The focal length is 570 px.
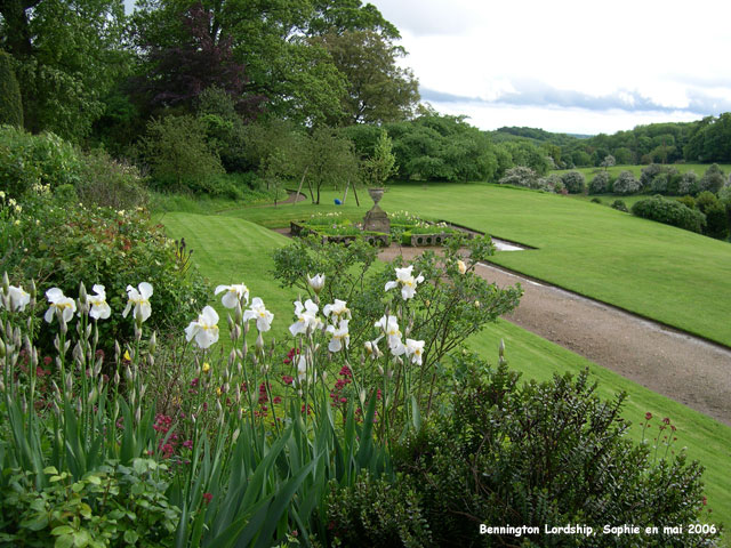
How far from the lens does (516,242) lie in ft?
67.5

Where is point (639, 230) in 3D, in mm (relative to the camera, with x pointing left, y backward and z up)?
(-13056, -27266, 2099)

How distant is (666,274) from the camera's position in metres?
16.4

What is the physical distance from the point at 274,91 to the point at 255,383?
116 ft

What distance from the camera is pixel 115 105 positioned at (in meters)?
32.1

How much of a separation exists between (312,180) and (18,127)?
13.5 m

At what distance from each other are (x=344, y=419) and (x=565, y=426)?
146cm

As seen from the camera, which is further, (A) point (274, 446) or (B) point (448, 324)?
(B) point (448, 324)

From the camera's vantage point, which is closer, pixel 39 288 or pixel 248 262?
pixel 39 288

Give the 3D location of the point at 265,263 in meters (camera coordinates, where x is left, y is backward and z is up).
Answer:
(2.25, -12.88, 0.24)

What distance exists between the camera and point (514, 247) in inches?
790

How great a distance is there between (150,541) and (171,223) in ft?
53.0

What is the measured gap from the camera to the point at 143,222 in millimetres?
8672

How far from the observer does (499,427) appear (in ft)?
7.95

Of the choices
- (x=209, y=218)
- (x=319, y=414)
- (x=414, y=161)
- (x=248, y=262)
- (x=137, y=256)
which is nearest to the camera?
(x=319, y=414)

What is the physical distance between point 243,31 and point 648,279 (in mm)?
27220

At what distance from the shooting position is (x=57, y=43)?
2442 cm

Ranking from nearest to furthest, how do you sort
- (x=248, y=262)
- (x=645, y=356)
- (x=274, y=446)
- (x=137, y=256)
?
(x=274, y=446) → (x=137, y=256) → (x=645, y=356) → (x=248, y=262)

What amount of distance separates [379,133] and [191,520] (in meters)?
42.8

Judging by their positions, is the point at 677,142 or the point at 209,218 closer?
the point at 209,218

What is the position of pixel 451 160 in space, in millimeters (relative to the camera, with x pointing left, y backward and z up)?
(-6599, -43719, 8697)

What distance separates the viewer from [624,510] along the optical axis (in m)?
2.19

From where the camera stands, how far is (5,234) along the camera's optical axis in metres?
6.72
